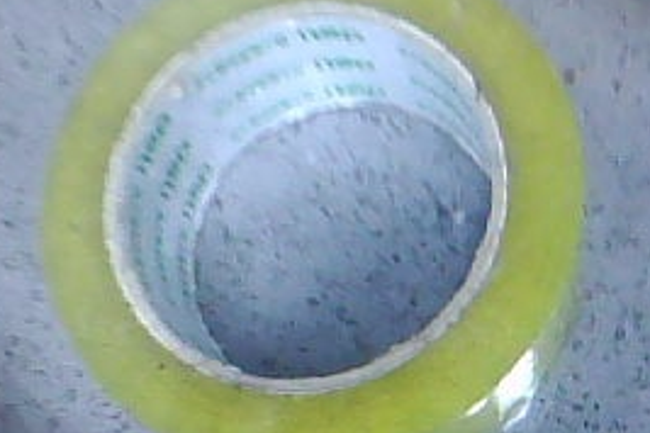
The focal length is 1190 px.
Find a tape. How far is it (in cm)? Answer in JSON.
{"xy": [300, 32], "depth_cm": 25.4}
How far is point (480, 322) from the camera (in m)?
0.225
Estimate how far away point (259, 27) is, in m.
0.250
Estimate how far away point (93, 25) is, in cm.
30.8
